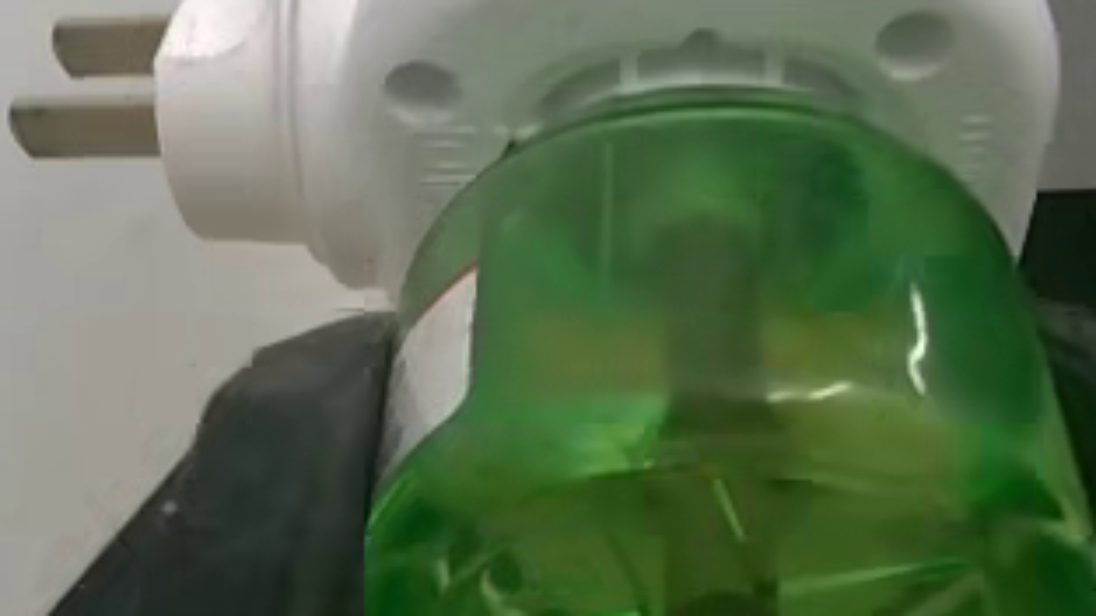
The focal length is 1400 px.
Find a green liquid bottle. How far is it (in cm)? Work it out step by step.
Position in the image: (733, 533)
Endpoints: (386, 449), (1066, 449)
Apparent size = 1066 - 386 = 680 px
Actual size ~ 3.5 cm
Distance = focal length * actual size / apparent size = 1400 * 3.5 / 680 = 7.2 cm
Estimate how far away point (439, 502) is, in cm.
7.1
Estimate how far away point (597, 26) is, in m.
0.085
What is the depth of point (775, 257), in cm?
7.4
